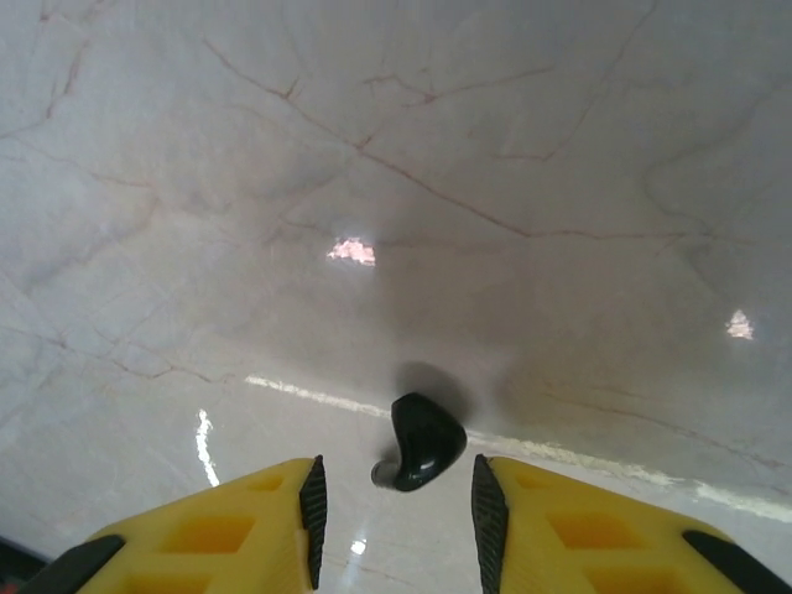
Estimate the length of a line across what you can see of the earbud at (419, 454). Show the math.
True span ≈ 1.9 cm
Opposite edges: (408, 492), (435, 403)
Apparent span = sqrt((435 - 408)^2 + (492 - 403)^2) = 93 px
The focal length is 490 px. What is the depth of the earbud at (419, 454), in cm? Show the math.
Distance from the camera = focal length * true span / apparent span = 490 * 1.9 / 93 = 10.0 cm
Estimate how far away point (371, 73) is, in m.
0.072
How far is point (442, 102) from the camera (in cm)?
7.1
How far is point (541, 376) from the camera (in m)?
0.088
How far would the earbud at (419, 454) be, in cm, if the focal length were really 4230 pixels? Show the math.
Distance from the camera = focal length * true span / apparent span = 4230 * 1.9 / 93 = 86.4 cm
